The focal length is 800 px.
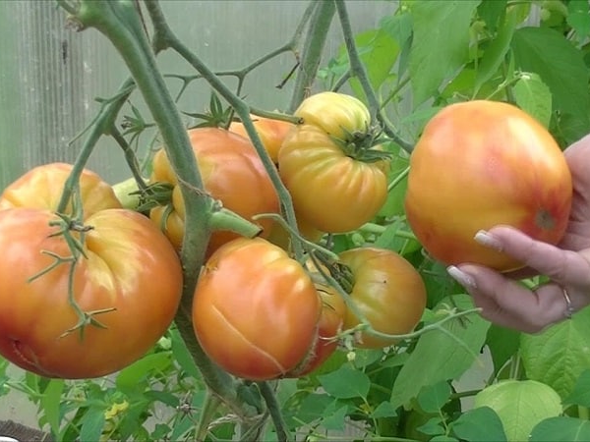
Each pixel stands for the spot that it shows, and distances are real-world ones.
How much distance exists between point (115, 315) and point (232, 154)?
91mm

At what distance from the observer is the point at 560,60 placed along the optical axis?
0.65 m

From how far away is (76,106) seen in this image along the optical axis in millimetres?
1261

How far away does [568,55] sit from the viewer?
25.7 inches

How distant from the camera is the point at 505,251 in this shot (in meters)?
0.35

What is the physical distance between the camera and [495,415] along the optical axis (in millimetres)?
512

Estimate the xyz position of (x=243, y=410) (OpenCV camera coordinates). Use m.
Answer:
(-0.03, 0.10, 0.43)

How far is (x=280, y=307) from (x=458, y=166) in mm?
99

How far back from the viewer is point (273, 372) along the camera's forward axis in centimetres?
33

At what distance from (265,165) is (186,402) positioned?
0.37 meters

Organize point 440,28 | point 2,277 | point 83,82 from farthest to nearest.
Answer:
point 83,82, point 440,28, point 2,277

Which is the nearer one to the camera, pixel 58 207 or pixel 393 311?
pixel 58 207

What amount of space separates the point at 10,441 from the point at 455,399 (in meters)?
0.43

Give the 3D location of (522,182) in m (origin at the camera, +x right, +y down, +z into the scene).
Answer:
(0.10, -0.02, 0.34)

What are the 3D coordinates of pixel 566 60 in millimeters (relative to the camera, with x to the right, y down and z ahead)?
(220, -130, 652)

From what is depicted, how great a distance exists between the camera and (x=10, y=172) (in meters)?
1.31

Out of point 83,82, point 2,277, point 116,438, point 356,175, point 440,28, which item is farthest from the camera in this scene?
point 83,82

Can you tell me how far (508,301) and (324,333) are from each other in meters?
0.11

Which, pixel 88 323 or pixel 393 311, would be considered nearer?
pixel 88 323

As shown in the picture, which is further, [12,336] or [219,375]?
[219,375]

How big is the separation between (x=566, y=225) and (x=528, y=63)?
30cm

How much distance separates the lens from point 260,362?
1.05 ft

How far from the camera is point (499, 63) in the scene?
0.60 m
